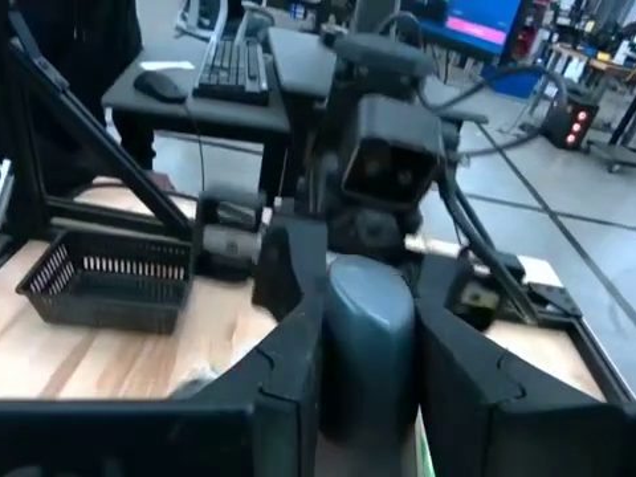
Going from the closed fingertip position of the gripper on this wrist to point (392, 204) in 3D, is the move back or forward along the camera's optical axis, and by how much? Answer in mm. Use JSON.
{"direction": "forward", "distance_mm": 126}

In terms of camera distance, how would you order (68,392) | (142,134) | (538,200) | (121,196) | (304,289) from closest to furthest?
(304,289)
(68,392)
(121,196)
(142,134)
(538,200)

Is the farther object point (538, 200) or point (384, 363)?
point (538, 200)

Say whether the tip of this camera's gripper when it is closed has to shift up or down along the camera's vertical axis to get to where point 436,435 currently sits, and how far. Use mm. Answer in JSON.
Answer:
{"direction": "down", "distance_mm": 18}

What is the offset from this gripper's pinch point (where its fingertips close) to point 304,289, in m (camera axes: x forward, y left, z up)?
(0.083, 0.019, -0.004)

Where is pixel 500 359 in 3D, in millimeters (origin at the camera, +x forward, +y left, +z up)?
(71, -30, -20)

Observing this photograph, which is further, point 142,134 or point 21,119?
point 142,134

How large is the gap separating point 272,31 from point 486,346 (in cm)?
134.7

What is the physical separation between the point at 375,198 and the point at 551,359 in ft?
1.458

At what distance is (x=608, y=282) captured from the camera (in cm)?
245.6

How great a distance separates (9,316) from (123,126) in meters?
0.508

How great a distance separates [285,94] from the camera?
874 millimetres

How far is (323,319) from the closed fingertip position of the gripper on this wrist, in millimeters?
21

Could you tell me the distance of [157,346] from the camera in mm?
447

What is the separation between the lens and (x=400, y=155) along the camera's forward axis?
0.689 ft

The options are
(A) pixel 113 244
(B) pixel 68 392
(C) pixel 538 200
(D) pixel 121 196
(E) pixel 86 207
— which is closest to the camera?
(B) pixel 68 392

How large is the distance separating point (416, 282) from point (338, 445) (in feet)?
0.444

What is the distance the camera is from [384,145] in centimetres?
20.6

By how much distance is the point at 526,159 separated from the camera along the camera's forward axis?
406.0cm

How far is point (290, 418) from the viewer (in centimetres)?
5.5

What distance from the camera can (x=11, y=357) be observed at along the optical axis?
40.6 cm

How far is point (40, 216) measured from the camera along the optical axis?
0.531 m

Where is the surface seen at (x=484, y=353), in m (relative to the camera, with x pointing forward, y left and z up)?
(0.074, -0.029, -0.020)

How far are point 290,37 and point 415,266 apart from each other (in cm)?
115.9

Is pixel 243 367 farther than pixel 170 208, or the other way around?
pixel 170 208

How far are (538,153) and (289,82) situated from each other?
416.3 centimetres

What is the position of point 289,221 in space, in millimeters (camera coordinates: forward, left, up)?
(208, 14, 8)
